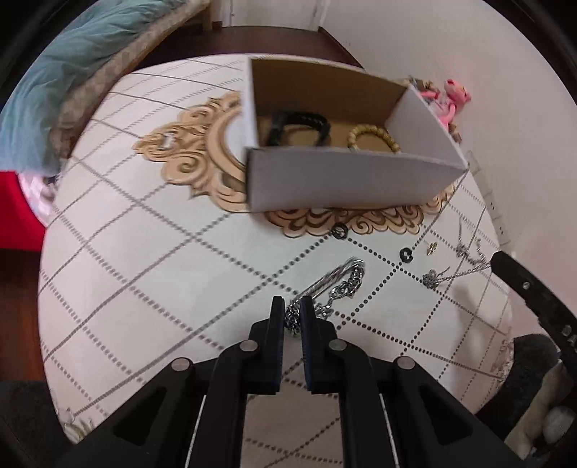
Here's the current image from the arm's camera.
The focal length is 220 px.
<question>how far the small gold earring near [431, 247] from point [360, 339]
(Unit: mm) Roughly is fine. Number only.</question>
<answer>116</answer>
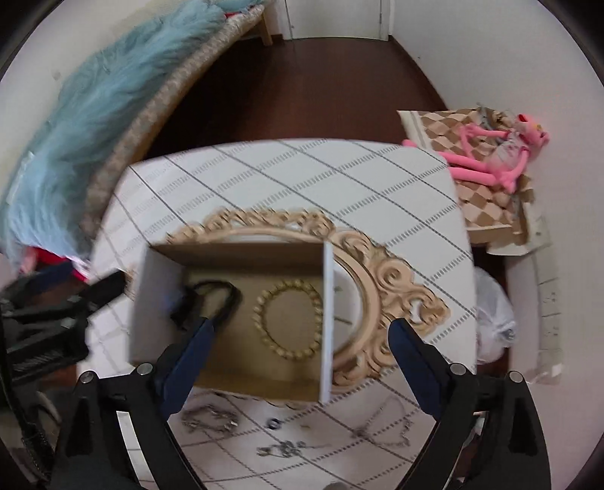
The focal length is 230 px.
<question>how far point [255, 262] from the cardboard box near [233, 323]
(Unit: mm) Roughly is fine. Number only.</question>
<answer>70</answer>
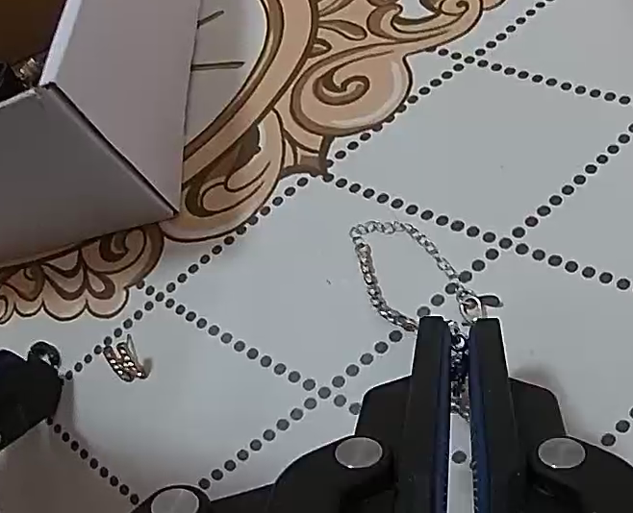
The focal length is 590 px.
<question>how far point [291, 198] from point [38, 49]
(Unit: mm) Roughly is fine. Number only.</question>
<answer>176</answer>
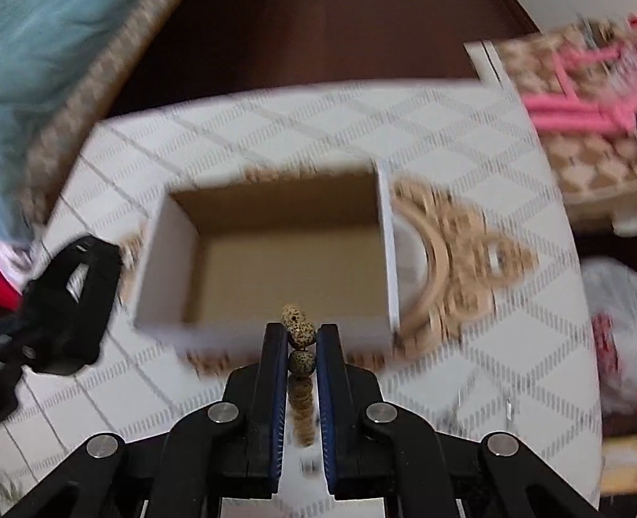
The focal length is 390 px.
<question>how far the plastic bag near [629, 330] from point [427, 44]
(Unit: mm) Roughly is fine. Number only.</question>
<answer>1074</answer>
